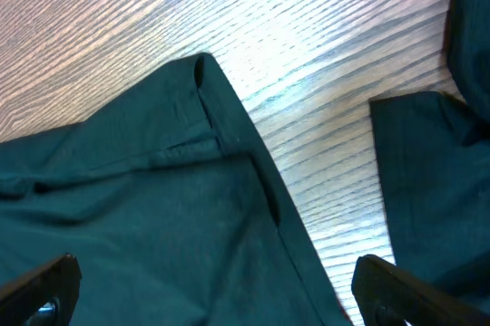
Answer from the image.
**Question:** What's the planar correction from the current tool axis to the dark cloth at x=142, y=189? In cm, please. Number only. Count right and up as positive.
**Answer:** [-6.6, -6.0]

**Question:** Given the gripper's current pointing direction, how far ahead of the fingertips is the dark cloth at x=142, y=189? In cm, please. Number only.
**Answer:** 15.5

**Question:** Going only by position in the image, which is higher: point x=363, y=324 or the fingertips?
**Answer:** The fingertips

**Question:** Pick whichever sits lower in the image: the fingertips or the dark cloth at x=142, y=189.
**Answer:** The fingertips

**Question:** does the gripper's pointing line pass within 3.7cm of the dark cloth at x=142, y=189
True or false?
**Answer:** False

